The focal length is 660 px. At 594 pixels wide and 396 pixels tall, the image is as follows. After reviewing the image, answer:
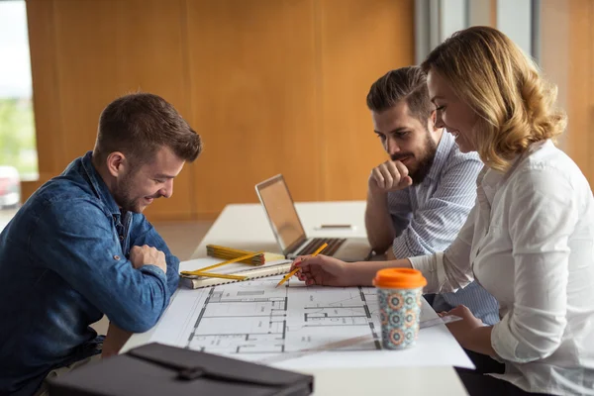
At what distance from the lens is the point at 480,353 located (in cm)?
151

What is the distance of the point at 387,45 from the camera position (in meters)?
5.71

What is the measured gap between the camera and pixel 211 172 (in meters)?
5.90

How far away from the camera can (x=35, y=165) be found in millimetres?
6105

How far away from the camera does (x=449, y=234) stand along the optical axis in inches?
76.3

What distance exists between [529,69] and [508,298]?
465 millimetres

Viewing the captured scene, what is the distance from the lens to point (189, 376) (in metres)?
0.94

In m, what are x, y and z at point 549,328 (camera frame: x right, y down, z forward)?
(0.45, 0.23, 1.19)

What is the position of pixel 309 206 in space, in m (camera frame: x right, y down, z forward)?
(0.06, 0.04, 3.18)

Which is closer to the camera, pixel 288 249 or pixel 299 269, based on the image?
pixel 299 269

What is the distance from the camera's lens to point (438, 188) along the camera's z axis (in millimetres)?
2045

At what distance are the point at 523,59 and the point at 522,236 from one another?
374 millimetres

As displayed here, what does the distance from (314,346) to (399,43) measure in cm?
489

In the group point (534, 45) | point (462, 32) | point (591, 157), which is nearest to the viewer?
point (462, 32)

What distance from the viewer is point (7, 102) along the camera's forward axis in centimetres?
621

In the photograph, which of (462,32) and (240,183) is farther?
(240,183)

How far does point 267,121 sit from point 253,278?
424 centimetres

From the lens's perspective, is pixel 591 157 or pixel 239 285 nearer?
pixel 239 285

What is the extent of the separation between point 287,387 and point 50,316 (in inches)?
30.0

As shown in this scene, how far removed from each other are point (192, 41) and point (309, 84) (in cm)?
108

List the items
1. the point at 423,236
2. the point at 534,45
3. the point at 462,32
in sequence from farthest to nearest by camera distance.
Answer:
the point at 534,45 → the point at 423,236 → the point at 462,32

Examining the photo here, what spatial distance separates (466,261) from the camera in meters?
1.62

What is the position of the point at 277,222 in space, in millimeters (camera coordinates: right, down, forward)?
(-63, 79, 2168)
